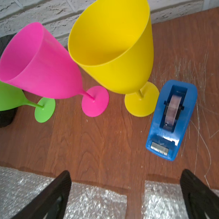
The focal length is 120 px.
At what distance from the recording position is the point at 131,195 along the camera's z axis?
211 millimetres

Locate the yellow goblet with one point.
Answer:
(114,47)

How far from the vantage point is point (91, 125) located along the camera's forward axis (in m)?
0.290

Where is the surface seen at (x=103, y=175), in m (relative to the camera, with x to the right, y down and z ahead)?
(-0.010, 0.120, 0.245)

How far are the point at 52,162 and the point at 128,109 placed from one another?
212 millimetres

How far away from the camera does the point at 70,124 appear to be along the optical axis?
1.047ft

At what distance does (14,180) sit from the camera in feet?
1.147

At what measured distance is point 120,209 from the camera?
21.5 cm

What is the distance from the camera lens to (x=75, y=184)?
0.880 feet

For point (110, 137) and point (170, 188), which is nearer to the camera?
point (170, 188)

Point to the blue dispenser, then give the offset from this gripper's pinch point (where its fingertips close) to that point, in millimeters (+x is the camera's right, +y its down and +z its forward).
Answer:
(171, 121), offset (76, -33, 74)

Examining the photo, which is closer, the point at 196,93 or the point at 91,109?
the point at 196,93

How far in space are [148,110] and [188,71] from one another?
0.108 metres

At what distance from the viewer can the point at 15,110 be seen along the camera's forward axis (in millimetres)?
435

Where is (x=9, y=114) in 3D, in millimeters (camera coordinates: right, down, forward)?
(-298, 13, 418)

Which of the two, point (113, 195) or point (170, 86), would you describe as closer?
point (170, 86)

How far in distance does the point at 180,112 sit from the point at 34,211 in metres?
0.181

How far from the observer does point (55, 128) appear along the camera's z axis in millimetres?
338

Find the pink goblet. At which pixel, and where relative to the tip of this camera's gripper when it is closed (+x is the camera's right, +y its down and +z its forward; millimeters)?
(41, 62), offset (-93, -100, 61)
